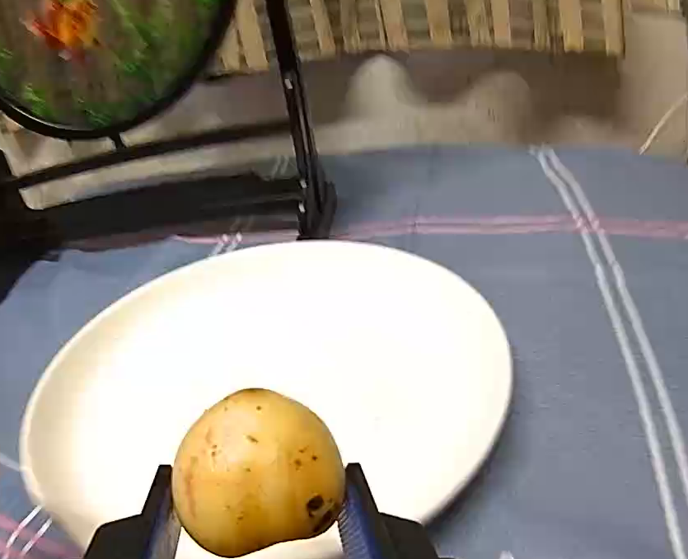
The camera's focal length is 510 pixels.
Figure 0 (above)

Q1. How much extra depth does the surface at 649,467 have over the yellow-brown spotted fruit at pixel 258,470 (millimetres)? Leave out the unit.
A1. 98

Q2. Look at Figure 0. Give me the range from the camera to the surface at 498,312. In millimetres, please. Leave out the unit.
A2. 302

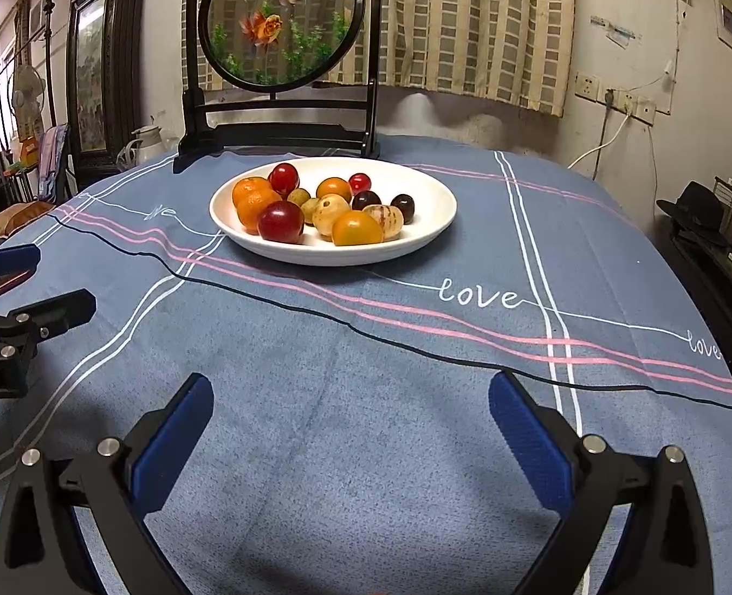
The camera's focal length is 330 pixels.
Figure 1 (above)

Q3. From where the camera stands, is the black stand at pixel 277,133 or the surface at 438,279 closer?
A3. surface at 438,279

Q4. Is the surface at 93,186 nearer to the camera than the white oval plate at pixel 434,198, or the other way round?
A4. white oval plate at pixel 434,198

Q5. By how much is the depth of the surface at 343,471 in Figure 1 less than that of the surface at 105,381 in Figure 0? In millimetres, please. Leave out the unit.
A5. 135

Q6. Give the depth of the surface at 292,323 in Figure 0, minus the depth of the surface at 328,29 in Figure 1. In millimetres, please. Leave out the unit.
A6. -68

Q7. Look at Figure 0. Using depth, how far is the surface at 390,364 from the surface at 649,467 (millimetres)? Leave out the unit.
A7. 149

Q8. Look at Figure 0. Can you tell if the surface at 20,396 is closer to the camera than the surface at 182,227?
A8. Yes

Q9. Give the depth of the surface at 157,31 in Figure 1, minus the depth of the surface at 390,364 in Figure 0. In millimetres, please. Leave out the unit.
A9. 678

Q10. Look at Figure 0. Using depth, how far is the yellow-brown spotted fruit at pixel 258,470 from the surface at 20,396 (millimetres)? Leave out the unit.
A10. 290

